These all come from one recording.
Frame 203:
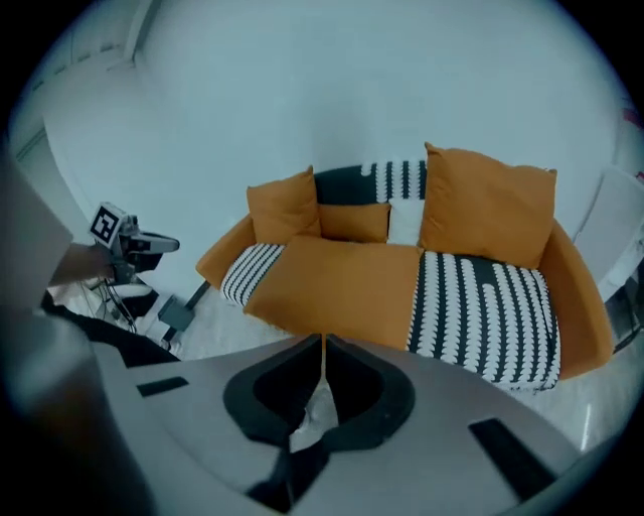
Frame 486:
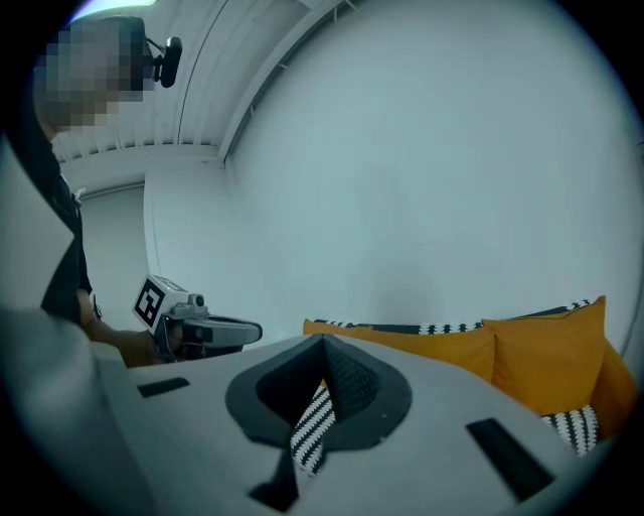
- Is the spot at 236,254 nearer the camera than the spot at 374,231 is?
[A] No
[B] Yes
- A
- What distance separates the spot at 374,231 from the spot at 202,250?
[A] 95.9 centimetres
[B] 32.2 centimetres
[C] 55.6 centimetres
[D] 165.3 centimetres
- D
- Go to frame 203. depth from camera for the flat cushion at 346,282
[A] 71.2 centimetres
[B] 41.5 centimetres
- B
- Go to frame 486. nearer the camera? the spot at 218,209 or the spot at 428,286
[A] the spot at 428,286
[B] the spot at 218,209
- A
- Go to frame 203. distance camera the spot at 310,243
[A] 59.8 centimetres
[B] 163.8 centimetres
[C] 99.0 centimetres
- A
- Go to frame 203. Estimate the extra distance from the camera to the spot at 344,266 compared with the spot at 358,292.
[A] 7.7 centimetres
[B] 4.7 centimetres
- A
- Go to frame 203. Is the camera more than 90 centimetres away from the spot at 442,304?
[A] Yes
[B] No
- B
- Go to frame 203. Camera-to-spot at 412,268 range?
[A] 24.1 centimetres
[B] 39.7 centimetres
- B
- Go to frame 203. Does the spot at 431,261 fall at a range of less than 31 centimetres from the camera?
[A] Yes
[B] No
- B
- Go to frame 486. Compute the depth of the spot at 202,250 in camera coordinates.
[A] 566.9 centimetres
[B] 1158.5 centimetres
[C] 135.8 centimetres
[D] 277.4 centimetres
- C
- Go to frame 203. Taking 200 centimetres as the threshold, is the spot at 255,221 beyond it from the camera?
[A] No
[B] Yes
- A
